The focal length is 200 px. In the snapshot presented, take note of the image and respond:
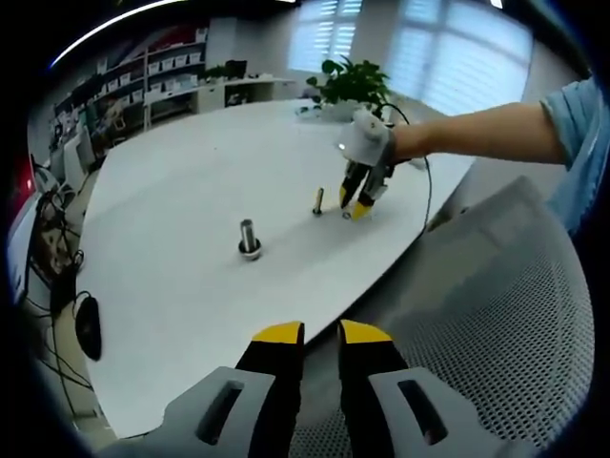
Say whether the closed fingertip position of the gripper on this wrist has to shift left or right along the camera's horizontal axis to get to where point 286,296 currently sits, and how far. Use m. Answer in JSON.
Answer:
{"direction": "left", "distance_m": 0.042}

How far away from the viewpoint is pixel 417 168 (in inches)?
26.35

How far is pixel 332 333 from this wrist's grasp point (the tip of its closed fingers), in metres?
0.163

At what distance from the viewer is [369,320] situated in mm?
266

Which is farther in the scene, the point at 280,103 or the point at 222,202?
the point at 280,103

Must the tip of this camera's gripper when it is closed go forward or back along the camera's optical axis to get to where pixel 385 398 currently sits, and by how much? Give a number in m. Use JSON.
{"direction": "back", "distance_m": 0.077}

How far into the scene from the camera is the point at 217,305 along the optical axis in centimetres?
24.5

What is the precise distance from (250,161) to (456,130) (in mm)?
493

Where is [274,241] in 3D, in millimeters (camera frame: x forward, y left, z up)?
(339, 74, -16)

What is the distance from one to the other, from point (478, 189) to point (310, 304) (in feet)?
7.217

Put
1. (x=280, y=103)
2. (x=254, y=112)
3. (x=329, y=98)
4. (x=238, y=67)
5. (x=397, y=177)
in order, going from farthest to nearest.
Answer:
(x=238, y=67) → (x=280, y=103) → (x=254, y=112) → (x=329, y=98) → (x=397, y=177)

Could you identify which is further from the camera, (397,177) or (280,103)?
(280,103)

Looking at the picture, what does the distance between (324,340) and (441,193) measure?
58.8cm

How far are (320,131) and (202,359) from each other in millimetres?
834

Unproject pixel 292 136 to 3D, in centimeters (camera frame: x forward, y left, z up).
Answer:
(67.7, 9.3, 34.9)

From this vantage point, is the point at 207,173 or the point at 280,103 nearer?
the point at 207,173

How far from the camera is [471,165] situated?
99.5cm

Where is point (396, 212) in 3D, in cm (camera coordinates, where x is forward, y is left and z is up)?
(45.0, -18.7, 4.8)

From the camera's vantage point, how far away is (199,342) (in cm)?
20.5

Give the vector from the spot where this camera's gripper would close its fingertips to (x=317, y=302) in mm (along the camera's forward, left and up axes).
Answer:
(150, -3, -49)

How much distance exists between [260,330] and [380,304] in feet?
0.580

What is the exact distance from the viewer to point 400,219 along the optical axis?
0.432 metres

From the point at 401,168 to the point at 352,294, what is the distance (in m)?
0.525

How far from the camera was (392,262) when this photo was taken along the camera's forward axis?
1.123 feet

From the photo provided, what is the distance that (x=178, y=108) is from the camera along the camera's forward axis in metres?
3.094

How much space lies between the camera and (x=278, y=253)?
32.4cm

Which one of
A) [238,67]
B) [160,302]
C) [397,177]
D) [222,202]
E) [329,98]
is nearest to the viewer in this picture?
[160,302]
